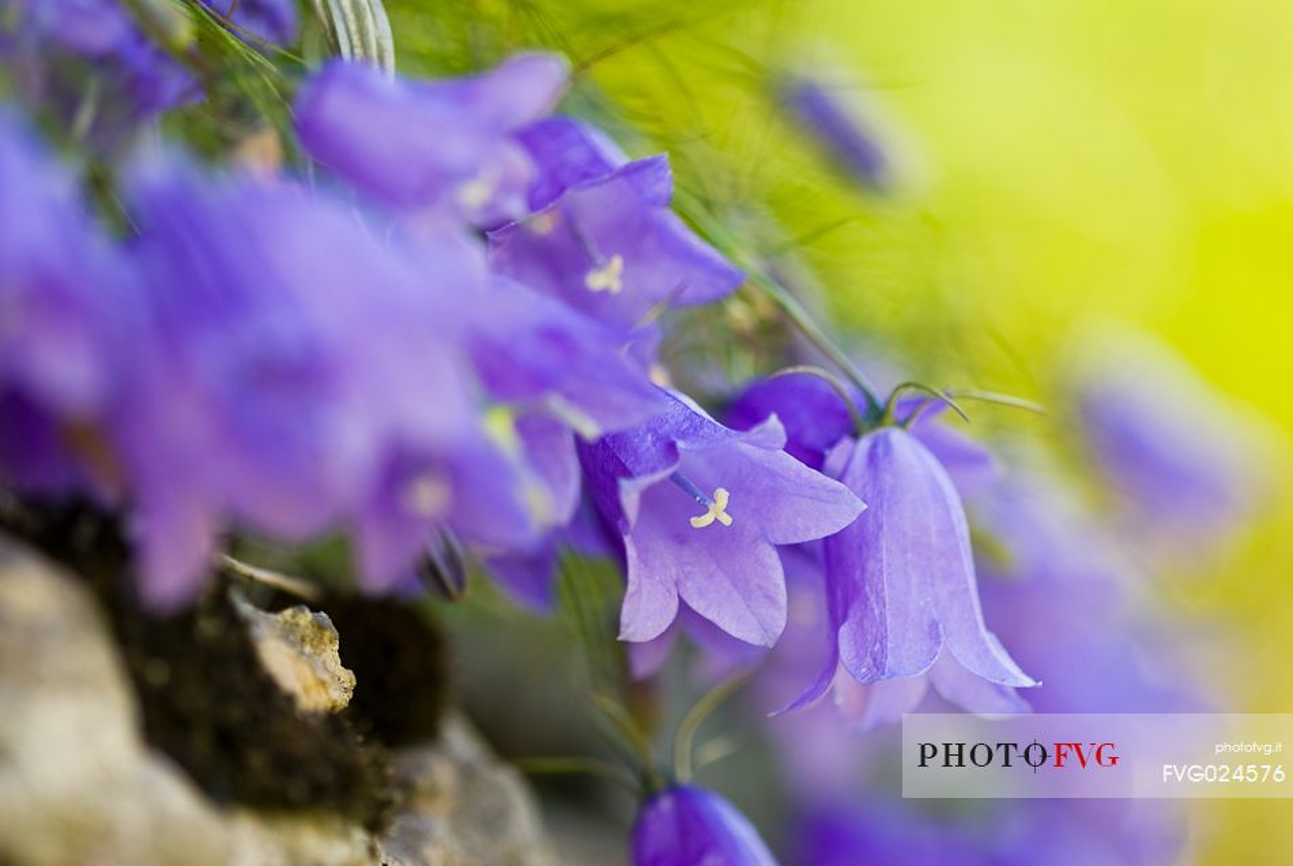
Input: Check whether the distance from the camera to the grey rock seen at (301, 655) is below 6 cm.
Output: No
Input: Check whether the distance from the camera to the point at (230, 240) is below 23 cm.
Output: Yes
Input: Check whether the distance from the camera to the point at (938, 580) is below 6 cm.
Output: No
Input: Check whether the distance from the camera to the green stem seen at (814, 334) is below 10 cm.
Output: No
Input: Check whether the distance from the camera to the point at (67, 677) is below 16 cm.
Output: Yes
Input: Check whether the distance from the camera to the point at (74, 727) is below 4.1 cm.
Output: No
